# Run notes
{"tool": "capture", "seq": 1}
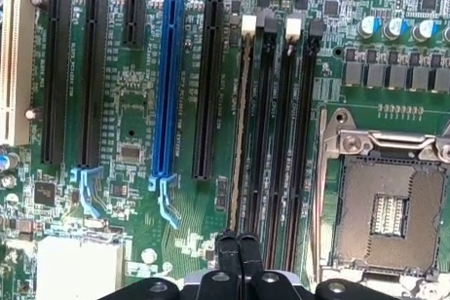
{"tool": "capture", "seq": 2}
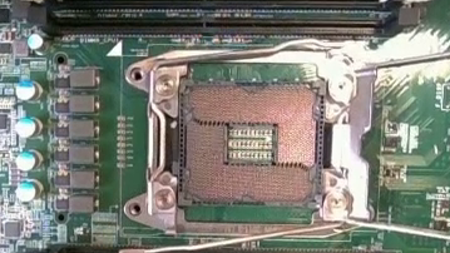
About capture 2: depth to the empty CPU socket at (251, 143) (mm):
204
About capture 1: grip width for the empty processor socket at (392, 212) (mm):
47
